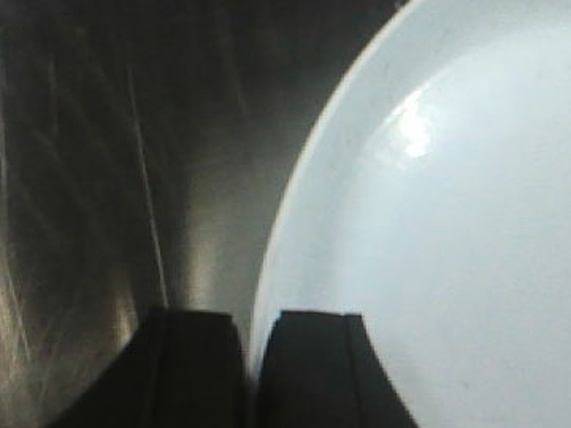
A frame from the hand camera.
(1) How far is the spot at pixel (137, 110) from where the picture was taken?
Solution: Approximately 183 mm
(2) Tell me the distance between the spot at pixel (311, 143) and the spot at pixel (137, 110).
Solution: Approximately 50 mm
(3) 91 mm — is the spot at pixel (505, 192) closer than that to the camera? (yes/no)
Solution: No
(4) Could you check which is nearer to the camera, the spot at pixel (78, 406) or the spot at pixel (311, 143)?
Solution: The spot at pixel (78, 406)
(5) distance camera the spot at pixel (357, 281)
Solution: Approximately 156 mm
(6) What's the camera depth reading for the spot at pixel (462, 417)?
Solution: Approximately 162 mm
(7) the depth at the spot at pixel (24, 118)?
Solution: Approximately 175 mm
